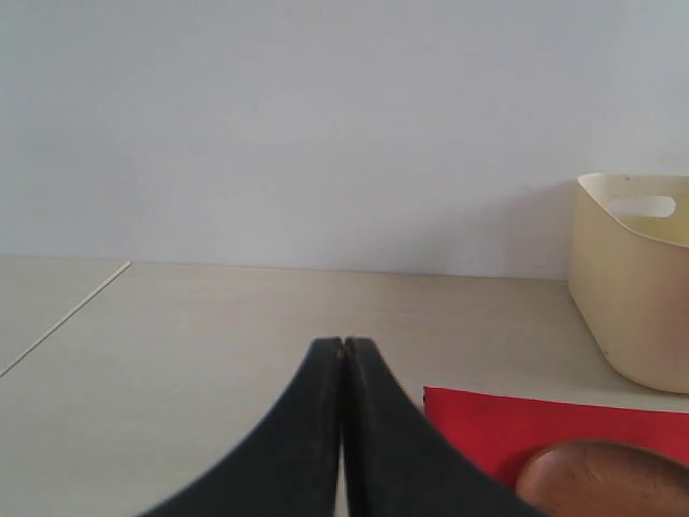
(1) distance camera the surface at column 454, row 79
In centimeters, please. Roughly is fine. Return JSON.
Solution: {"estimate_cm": 52}
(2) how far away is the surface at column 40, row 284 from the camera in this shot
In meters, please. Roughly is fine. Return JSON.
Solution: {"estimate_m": 0.61}
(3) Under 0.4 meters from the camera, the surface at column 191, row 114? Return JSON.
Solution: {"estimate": false}
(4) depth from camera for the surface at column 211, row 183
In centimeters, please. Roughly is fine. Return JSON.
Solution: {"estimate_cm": 60}
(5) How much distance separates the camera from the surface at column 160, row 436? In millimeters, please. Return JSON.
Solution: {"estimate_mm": 377}
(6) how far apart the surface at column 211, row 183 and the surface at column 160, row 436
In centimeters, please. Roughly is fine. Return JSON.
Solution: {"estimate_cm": 30}
